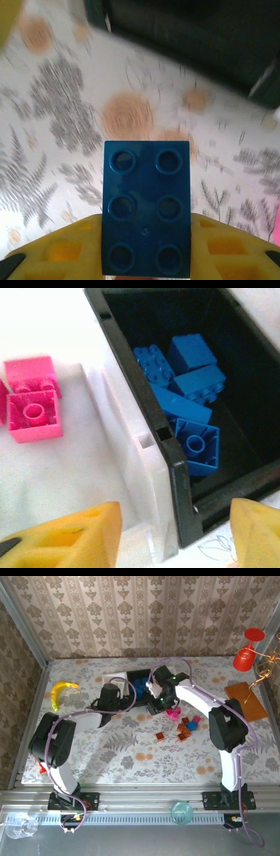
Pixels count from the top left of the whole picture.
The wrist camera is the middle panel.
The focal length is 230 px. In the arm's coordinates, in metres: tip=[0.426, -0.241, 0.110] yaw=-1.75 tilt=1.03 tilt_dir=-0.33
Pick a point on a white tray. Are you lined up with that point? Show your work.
White tray: at (109, 463)
Where the gripper would land if lowered vertically: (161, 524)
Error right in the image ≈ -0.034 m
Error up in the image ≈ 0.053 m
Image right, in the arm's axes = (cos(yaw), sin(yaw)) = (cos(-1.75), sin(-1.75)) = (-0.178, -0.984)
Image up, in the arm's axes = (-sin(yaw), cos(yaw)) = (0.984, -0.178)
Move = error right · image right + error up · image up = -0.034 · (-0.178, -0.984) + 0.053 · (0.984, -0.178) = (0.058, 0.024) m
New position = tip + move = (0.426, -0.241) + (0.058, 0.024) = (0.484, -0.217) m
Length of the move = √(0.058² + 0.024²) = 0.063 m
Lined up (within 0.02 m)? 0.063 ≥ 0.02, so no
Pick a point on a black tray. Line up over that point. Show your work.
Black tray: at (257, 399)
Where the gripper would land if lowered vertically: (161, 524)
Error right in the image ≈ 0.082 m
Error up in the image ≈ 0.102 m
Image right, in the arm's axes = (cos(yaw), sin(yaw)) = (cos(-1.75), sin(-1.75)) = (-0.178, -0.984)
Image up, in the arm's axes = (-sin(yaw), cos(yaw)) = (0.984, -0.178)
Move = error right · image right + error up · image up = 0.082 · (-0.178, -0.984) + 0.102 · (0.984, -0.178) = (0.086, -0.099) m
New position = tip + move = (0.426, -0.241) + (0.086, -0.099) = (0.512, -0.340) m
Length of the move = √(0.086² + (-0.099)²) = 0.131 m
Lined up before the move (within 0.02 m)? 0.131 ≥ 0.02, so no
